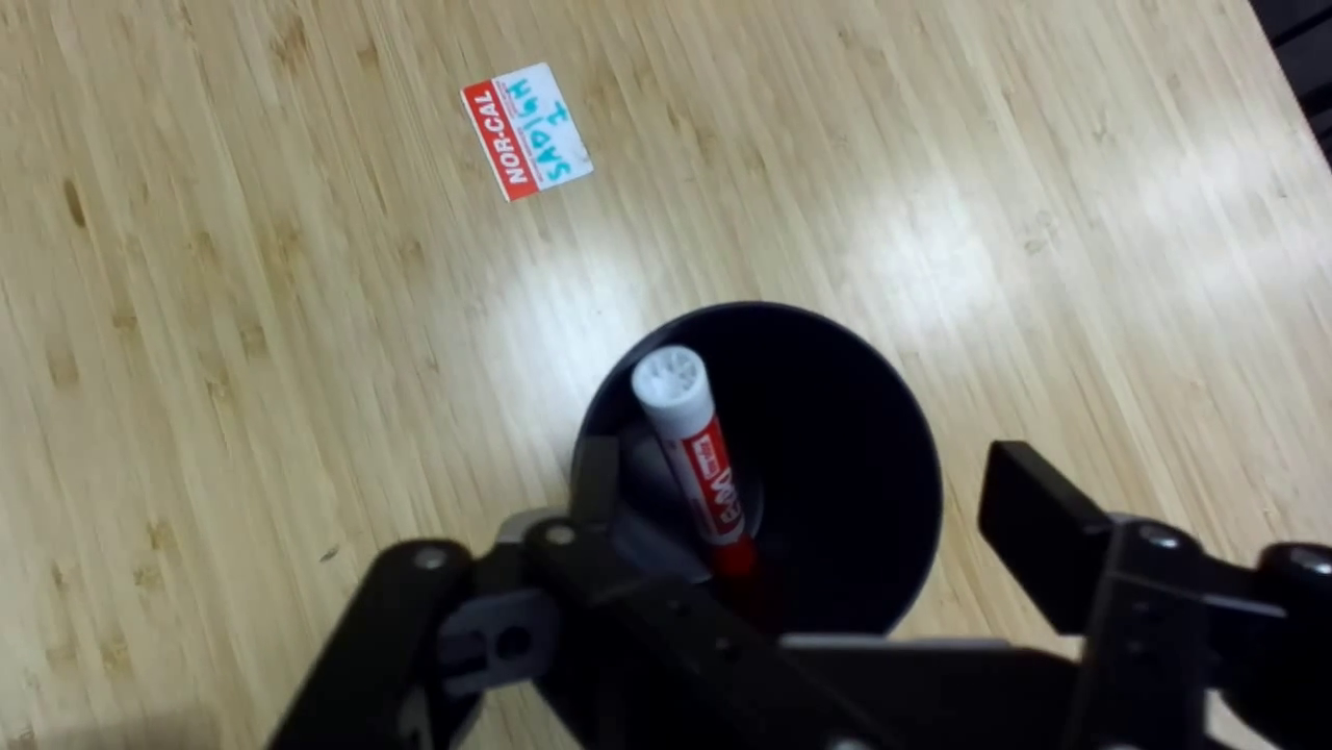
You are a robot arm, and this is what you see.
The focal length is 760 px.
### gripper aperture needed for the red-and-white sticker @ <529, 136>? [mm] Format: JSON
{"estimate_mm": 37}

